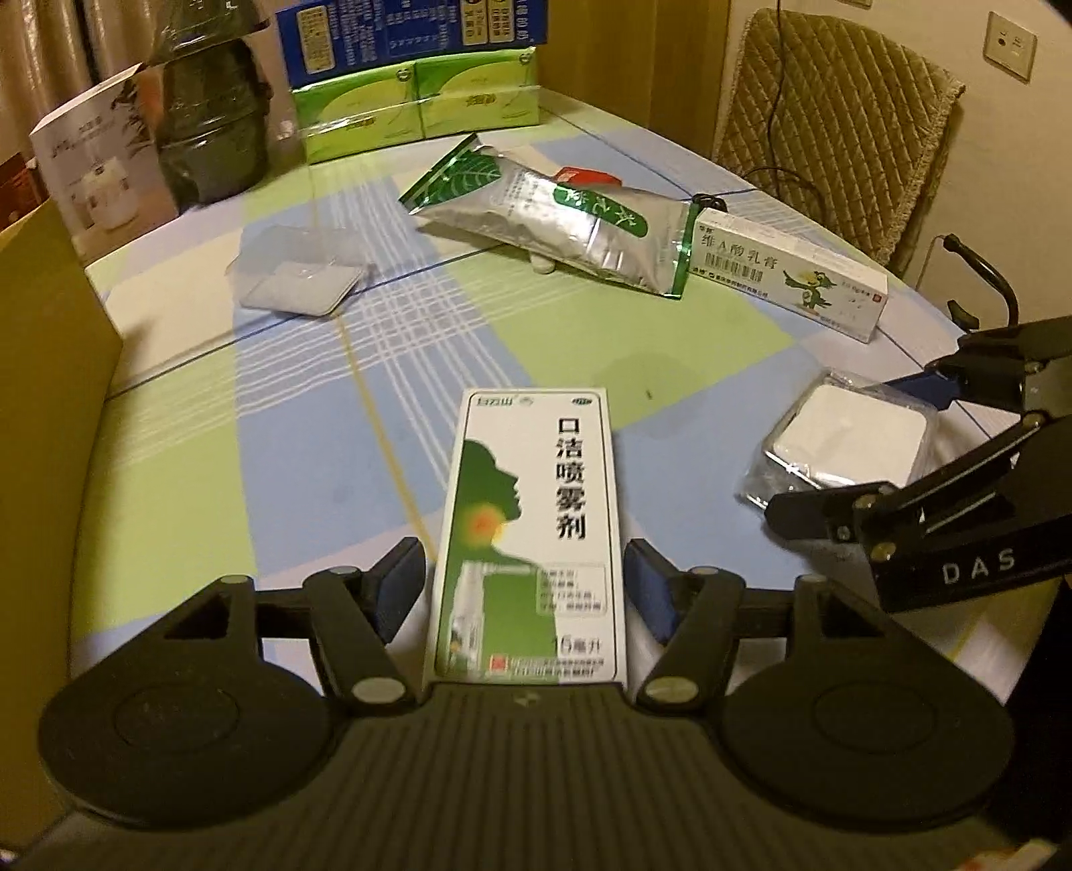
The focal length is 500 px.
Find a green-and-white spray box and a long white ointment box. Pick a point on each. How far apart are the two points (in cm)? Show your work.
Green-and-white spray box: pixel (532, 536), depth ~ 14.5 cm
Long white ointment box: pixel (791, 278), depth ~ 25.5 cm
Offset in the image plane ~ 19.4 cm
Depth offset = 25.5 - 14.5 = 11.0 cm
Straight-line distance = sqrt(offset in the image plane**2 + depth offset**2) = sqrt(19.4**2 + 11.0**2) = 22.3 cm
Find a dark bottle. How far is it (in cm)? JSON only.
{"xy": [207, 113], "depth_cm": 33.7}
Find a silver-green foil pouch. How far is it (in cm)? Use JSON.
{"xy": [570, 222], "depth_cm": 27.9}
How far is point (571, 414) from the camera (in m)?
0.174
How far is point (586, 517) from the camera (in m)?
0.148
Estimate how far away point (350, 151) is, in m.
0.449
